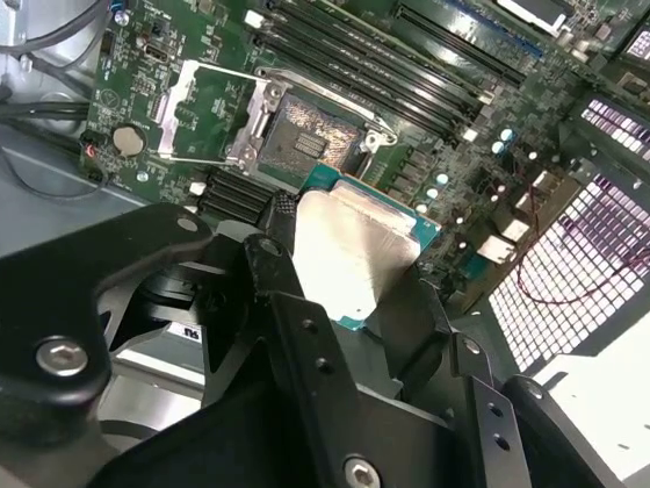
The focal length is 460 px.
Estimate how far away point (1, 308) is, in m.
0.06
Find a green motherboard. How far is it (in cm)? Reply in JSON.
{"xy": [435, 101], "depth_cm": 29.4}
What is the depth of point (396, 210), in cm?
14.6
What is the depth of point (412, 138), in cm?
31.0
